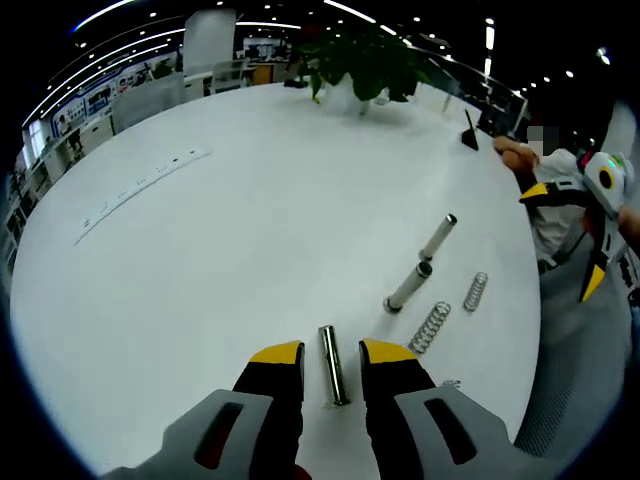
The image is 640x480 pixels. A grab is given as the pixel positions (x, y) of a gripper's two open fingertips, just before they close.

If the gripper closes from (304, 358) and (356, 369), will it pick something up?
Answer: Yes

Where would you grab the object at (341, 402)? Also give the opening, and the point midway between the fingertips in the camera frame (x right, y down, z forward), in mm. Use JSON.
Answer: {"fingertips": [[310, 368], [353, 362]], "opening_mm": 32, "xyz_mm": [3, 87, 133]}

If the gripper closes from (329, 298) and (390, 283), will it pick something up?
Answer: No

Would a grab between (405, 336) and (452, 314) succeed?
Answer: No

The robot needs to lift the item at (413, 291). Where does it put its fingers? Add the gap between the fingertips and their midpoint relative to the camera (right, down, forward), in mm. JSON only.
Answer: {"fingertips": [[403, 309], [408, 273]], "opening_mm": 33, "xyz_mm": [59, 36, 152]}

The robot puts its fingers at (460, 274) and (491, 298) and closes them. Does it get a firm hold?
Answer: Yes

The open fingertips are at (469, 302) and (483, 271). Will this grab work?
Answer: No

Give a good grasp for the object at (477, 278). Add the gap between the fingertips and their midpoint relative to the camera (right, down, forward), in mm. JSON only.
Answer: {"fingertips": [[462, 281], [485, 302]], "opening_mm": 40, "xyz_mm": [161, 54, 190]}

